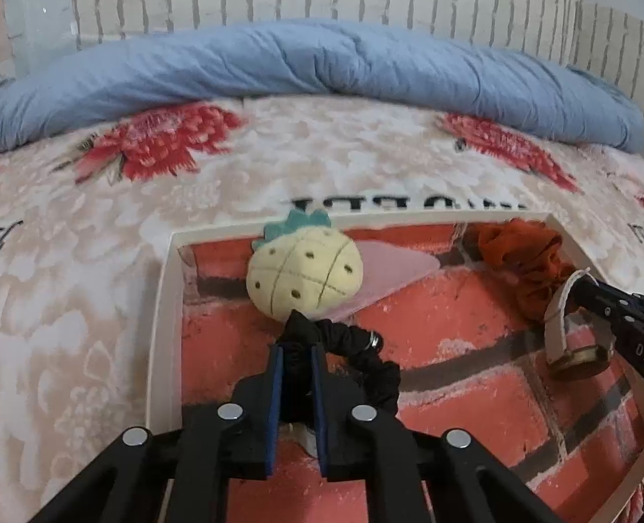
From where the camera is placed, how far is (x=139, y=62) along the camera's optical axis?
39.9 cm

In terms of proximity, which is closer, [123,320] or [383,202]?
[123,320]

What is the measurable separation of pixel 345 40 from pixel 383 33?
125 mm

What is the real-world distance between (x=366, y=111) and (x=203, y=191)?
325mm

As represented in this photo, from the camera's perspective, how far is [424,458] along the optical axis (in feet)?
0.202

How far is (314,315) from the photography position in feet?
0.471

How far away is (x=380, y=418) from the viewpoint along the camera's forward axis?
0.234 feet

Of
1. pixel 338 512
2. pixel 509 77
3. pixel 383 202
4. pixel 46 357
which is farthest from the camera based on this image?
pixel 509 77

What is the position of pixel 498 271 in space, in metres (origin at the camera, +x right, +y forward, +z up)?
(0.141, 0.216, -0.006)

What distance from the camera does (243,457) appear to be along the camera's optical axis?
59 mm

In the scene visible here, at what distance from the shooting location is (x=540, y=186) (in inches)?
13.34

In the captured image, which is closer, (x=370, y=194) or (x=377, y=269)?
(x=377, y=269)

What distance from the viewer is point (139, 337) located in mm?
149

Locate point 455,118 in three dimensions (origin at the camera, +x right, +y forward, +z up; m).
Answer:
(0.264, 0.514, 0.279)

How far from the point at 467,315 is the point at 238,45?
1.742 feet

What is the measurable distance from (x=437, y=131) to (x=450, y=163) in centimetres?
13.2

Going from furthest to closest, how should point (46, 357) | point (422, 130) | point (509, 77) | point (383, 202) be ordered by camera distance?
point (509, 77) > point (422, 130) > point (383, 202) > point (46, 357)

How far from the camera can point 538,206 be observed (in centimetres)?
31.0

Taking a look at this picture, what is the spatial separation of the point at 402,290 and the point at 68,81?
67.9cm

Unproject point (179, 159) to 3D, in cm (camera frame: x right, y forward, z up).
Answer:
(-15.8, 30.8, 11.8)

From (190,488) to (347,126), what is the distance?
0.429 metres

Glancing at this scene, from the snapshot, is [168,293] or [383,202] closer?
[168,293]

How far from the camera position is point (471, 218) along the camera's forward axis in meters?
0.221
